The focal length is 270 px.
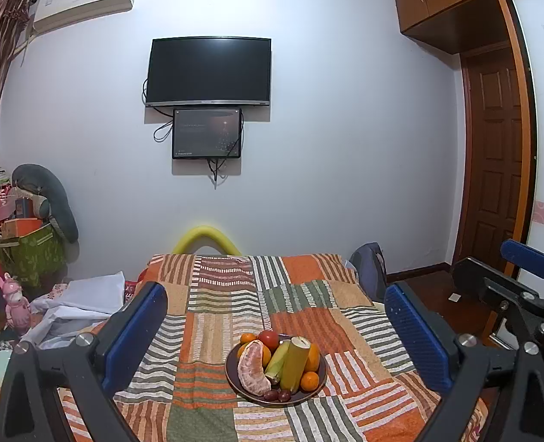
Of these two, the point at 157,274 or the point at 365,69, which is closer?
the point at 157,274

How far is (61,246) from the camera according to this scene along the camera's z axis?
1320mm

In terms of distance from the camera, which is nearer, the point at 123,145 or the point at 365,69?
the point at 123,145

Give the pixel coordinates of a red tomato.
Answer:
[269, 339]

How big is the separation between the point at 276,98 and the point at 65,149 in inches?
55.39

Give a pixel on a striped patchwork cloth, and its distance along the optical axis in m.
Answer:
(207, 425), 0.316 m

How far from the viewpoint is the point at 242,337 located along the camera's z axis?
50.7 centimetres

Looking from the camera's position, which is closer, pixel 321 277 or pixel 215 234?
pixel 321 277

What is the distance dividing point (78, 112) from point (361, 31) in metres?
2.01

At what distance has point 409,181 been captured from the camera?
1802mm

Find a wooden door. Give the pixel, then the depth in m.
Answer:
(491, 163), 1.500 m

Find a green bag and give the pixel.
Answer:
(29, 251)

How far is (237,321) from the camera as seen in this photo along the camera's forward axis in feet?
2.04

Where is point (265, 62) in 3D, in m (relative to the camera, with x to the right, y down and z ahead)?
(-0.041, -0.924, 1.352)

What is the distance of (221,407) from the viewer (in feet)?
1.17

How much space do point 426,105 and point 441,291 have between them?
58.85 inches

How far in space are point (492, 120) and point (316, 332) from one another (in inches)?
82.14

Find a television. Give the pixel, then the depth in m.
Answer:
[207, 72], 1.300 m

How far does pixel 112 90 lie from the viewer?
126.4cm

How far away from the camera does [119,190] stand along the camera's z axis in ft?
4.66

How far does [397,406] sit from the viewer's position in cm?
34.3

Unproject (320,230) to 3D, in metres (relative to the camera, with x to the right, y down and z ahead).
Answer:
(0.325, 0.064, 1.743)

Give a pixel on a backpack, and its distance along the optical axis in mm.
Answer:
(369, 270), 1605 mm
